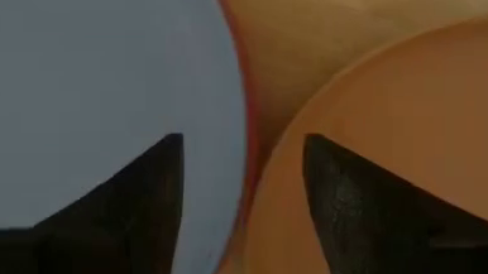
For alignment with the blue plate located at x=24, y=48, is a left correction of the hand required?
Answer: Yes.
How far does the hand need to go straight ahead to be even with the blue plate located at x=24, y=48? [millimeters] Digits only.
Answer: 76
